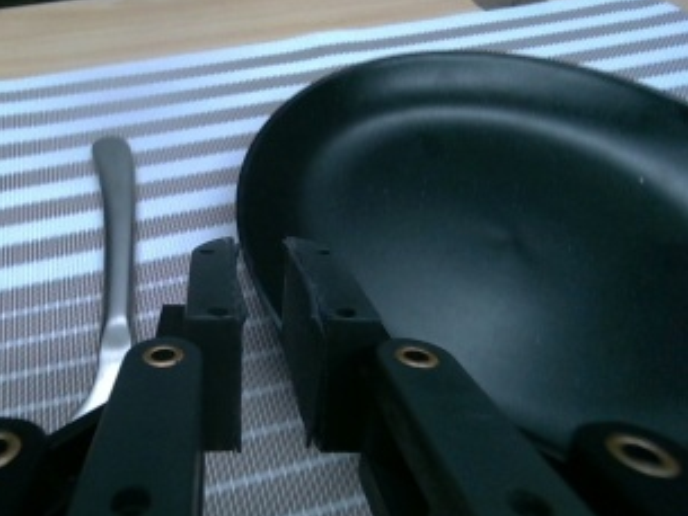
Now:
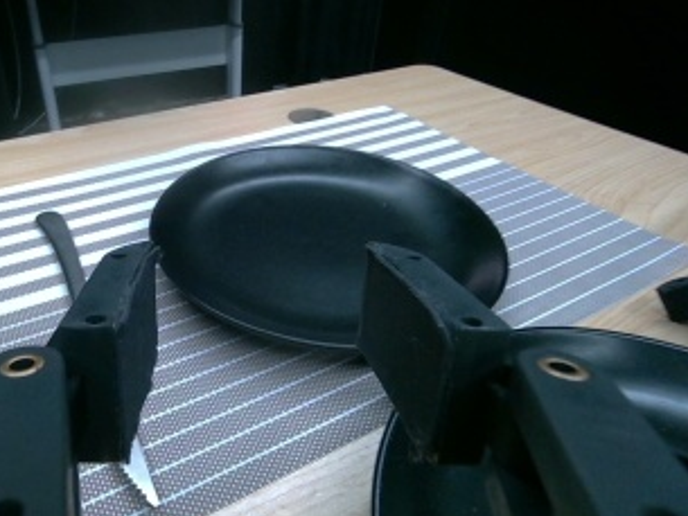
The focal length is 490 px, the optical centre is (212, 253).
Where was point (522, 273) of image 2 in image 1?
out of view
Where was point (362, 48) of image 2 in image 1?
out of view
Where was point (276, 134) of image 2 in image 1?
[454, 25]
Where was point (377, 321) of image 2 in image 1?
on the gripper
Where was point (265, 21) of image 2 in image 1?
out of view
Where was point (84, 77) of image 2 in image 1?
out of view
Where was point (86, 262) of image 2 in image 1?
[142, 215]
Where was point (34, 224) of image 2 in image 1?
[79, 139]
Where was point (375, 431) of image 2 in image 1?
out of view
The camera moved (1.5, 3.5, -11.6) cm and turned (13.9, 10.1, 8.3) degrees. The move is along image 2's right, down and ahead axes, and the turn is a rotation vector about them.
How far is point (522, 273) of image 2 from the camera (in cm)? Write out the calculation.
In image 1: out of view, so can't triangulate
Estimated depth ~ 30.6 cm
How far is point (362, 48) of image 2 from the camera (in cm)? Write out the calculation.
In image 1: out of view, so can't triangulate
Estimated depth ~ 249.6 cm
